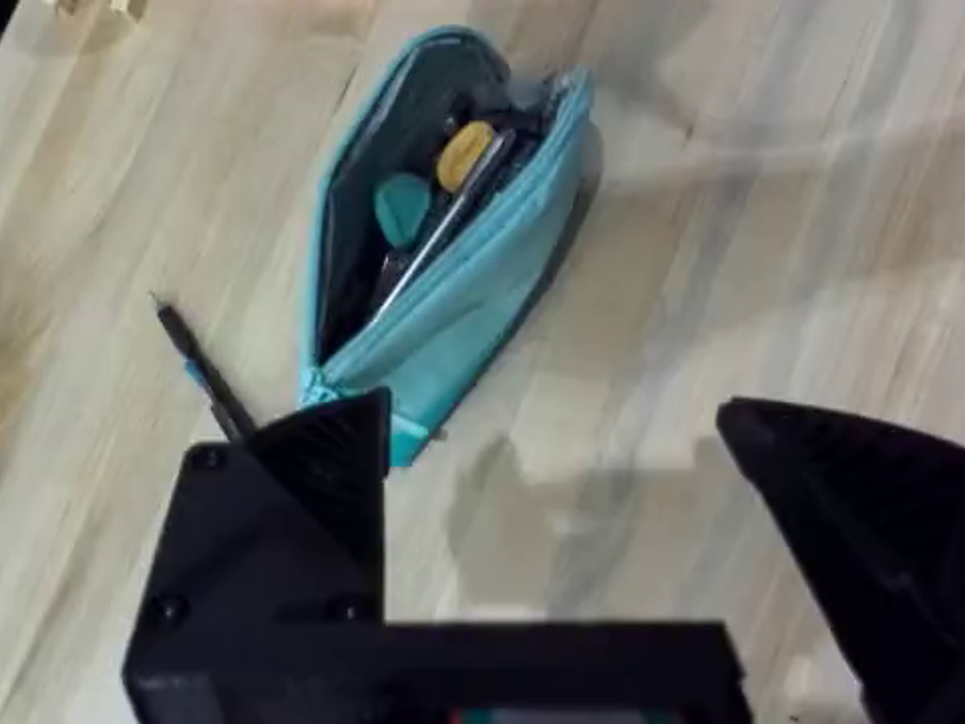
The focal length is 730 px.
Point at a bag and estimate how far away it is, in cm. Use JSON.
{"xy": [417, 350], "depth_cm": 35.2}
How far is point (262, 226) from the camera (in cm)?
47.3
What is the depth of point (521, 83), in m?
0.434
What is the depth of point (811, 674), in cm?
32.9
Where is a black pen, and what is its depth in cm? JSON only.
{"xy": [232, 419], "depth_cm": 44.1}
